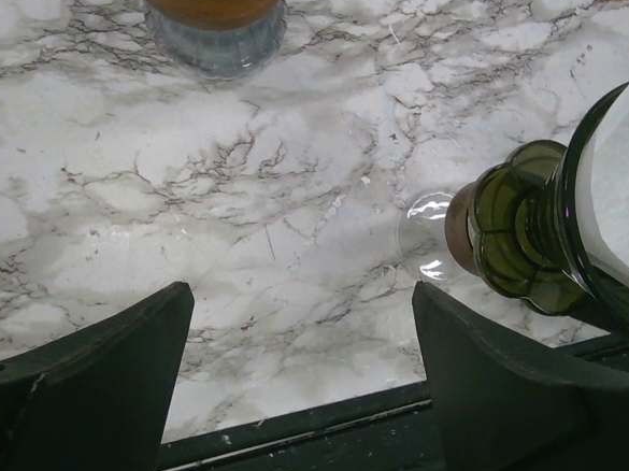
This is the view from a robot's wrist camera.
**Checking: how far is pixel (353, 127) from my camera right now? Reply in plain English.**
Looks like 36.3 centimetres.

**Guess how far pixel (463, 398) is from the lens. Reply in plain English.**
It's about 9.9 centimetres away.

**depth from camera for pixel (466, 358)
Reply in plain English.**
The camera is 9.7 centimetres from pixel (466, 358).

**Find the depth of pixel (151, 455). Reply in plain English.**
Close to 11.4 centimetres.

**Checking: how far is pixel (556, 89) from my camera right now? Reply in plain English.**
Its depth is about 39.6 centimetres.

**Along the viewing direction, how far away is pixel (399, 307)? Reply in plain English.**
About 35.7 centimetres.

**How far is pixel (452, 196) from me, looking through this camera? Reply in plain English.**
I'd estimate 37.2 centimetres.

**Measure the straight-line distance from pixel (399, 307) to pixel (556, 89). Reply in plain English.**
Roughly 25.8 centimetres in a straight line.

